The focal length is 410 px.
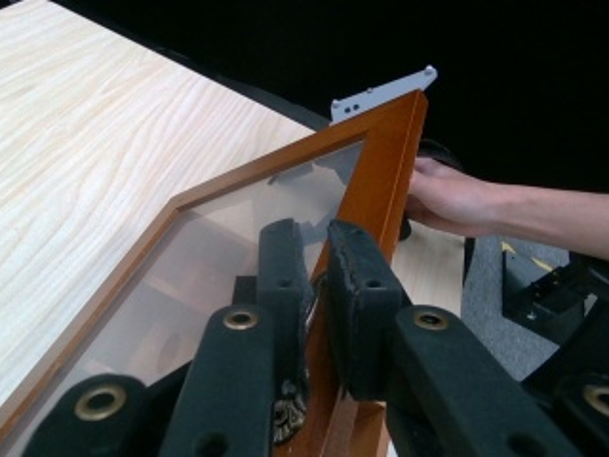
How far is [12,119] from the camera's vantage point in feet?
1.168

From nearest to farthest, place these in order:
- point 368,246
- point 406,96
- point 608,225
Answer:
point 368,246 → point 406,96 → point 608,225

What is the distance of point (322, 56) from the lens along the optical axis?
56.0cm

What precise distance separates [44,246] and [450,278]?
382 mm

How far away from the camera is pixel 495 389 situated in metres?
0.058

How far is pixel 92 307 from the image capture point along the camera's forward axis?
267mm

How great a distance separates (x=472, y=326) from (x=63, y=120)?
4.392 feet

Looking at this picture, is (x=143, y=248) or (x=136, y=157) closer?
(x=143, y=248)

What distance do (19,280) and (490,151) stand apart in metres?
0.552

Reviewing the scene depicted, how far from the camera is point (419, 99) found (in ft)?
0.654

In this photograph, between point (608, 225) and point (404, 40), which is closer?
point (608, 225)

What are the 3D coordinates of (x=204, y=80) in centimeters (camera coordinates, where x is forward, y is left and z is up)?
(49.0, 12.1, 17.8)

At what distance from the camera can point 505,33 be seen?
0.478 m

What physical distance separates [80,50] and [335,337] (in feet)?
1.609

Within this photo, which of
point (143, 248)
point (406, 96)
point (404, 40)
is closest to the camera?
point (406, 96)

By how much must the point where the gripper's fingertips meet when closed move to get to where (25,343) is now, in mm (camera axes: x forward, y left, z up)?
(143, 185, -69)

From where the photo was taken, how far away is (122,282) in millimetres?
278

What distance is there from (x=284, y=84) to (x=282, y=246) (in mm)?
552

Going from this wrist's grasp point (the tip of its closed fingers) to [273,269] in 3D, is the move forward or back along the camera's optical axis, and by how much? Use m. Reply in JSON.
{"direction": "back", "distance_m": 0.027}

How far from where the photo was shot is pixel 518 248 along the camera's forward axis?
1704 millimetres

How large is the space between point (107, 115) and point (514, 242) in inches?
66.53

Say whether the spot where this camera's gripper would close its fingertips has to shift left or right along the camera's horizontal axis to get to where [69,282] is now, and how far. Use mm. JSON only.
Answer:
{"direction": "left", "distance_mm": 174}

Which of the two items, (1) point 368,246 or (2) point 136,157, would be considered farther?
(2) point 136,157

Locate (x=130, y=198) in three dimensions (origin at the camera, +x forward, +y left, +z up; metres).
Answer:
(0.352, 0.154, 0.026)

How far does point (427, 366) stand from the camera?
0.063 m

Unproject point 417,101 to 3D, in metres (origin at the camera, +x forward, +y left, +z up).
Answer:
(0.198, -0.052, 0.059)

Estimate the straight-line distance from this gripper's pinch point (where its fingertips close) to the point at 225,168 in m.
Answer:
0.319
